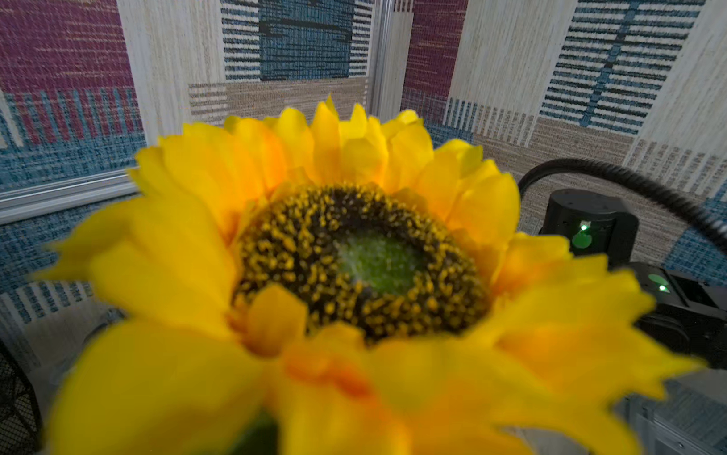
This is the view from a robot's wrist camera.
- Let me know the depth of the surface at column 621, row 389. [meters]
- approximately 0.068 m
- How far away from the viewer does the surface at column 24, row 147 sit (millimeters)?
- approximately 376 mm
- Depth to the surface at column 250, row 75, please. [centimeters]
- approximately 55.6 cm
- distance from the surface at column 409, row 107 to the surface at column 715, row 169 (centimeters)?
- approximately 58.3 cm
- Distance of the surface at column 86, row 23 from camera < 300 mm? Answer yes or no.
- no
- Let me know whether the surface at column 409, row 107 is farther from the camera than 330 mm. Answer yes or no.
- yes
